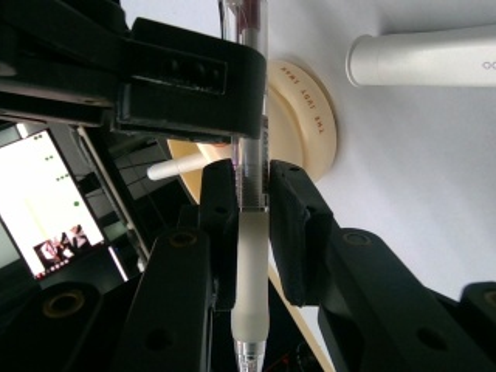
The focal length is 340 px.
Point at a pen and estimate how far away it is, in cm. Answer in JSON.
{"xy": [248, 256], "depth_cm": 9.0}
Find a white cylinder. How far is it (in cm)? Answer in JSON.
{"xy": [444, 53], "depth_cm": 13.9}
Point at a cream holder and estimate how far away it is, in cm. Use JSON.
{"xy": [304, 123], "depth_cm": 22.2}
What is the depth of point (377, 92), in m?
0.201
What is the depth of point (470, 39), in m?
0.131
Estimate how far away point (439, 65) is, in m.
0.142
